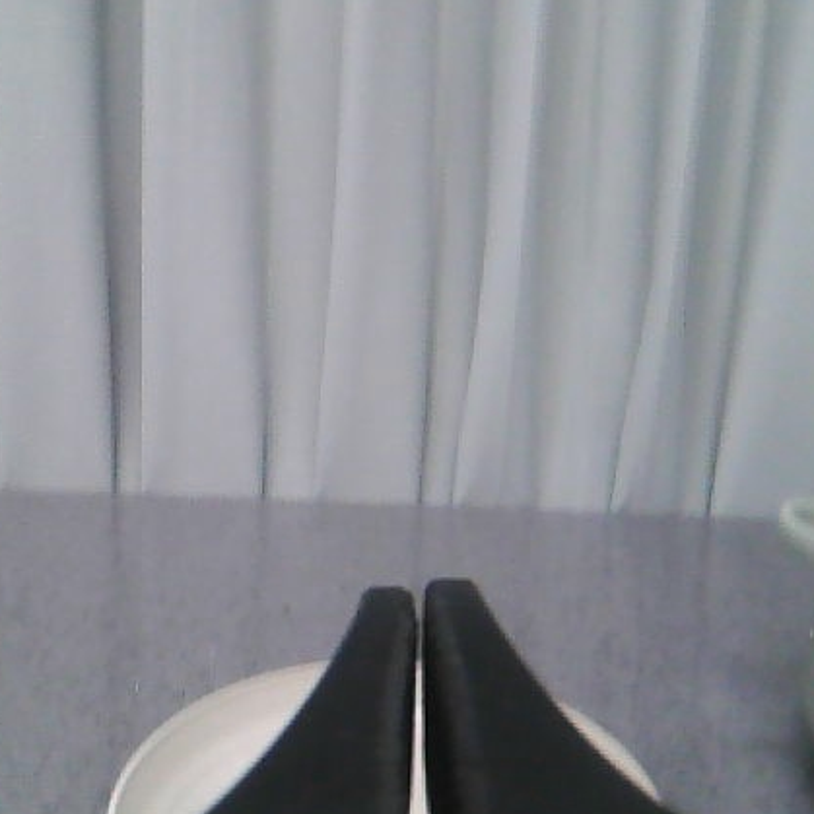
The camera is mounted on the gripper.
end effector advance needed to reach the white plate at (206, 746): 20.9 cm
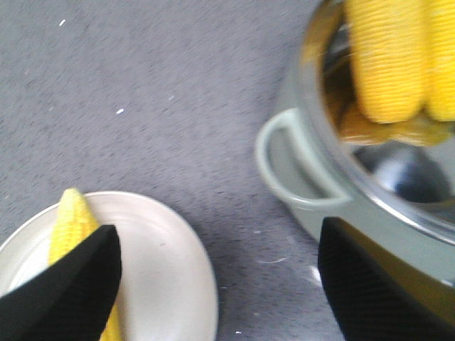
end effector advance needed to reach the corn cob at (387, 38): 16.2 cm
